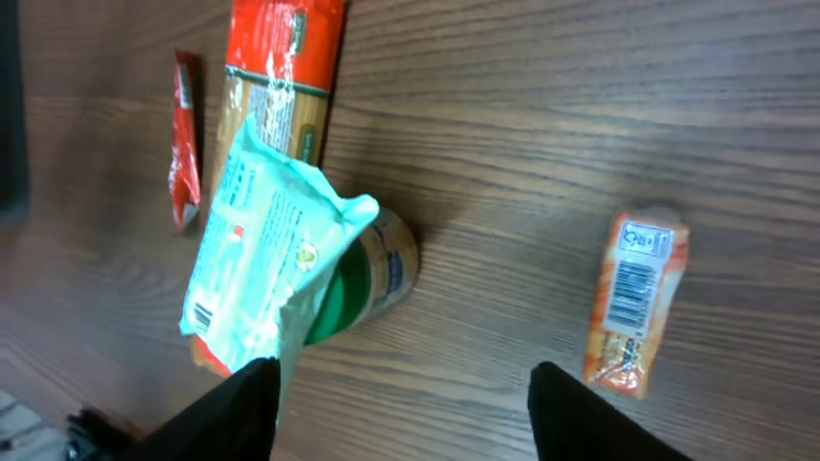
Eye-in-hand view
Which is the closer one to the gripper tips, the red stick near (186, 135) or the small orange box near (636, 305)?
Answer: the small orange box
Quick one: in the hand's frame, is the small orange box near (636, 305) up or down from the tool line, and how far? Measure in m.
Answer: down by 0.024 meters
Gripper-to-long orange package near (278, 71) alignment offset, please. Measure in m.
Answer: left by 0.080 meters / up by 0.054 meters
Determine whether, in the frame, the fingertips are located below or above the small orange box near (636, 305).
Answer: below
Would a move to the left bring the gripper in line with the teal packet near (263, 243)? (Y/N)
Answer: Y
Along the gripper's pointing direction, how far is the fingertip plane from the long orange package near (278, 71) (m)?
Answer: about 0.201 meters
